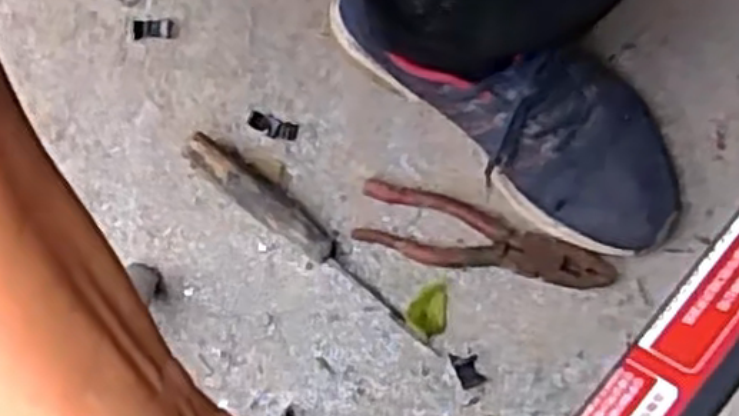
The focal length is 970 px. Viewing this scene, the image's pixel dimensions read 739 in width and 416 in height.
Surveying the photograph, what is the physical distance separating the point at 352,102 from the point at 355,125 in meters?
0.017

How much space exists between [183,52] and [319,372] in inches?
10.10

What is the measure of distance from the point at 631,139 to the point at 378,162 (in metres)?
0.173

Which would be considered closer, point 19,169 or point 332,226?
point 19,169

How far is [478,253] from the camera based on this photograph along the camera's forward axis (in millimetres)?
671

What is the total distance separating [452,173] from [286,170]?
11.9cm

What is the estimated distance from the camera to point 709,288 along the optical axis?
11.70 inches

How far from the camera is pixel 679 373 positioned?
285mm

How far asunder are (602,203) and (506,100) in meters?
0.096

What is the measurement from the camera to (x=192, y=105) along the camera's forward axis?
701 mm

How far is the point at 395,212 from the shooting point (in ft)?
2.242

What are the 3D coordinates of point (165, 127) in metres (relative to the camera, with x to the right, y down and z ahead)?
(-0.149, -0.058, 0.698)

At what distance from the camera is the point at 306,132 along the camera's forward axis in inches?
27.53

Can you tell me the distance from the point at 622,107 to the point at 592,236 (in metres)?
0.089

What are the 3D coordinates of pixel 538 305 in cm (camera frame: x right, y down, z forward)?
(11.5, 6.6, 67.2)

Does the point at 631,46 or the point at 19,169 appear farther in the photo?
the point at 631,46

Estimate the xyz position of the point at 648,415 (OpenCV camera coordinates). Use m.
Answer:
(0.079, 0.059, 0.283)

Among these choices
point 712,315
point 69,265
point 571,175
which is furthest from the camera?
point 571,175

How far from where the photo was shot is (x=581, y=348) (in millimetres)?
655

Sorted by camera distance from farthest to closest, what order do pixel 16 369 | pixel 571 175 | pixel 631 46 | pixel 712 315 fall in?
pixel 631 46 > pixel 571 175 > pixel 712 315 > pixel 16 369

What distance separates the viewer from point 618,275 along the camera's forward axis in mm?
673

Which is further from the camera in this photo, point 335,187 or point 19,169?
point 335,187

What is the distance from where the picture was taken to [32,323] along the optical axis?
0.237 m
